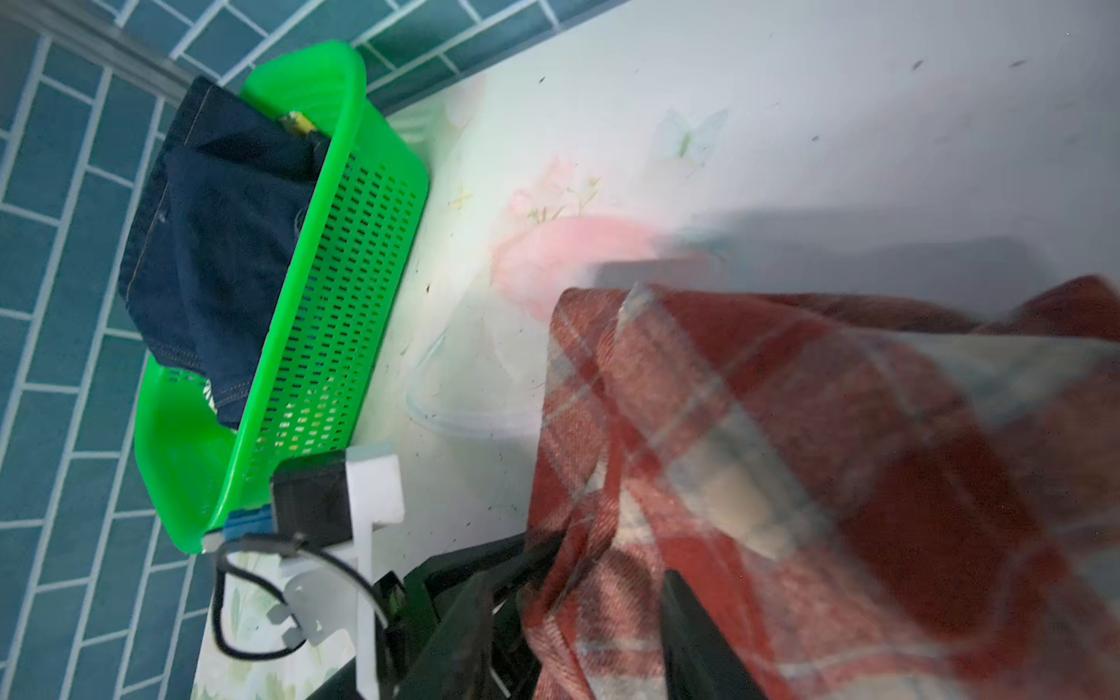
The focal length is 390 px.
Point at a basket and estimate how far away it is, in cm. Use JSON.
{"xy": [207, 470], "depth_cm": 38.1}
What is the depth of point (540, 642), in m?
0.169
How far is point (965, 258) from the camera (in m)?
0.165
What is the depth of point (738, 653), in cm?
14.3
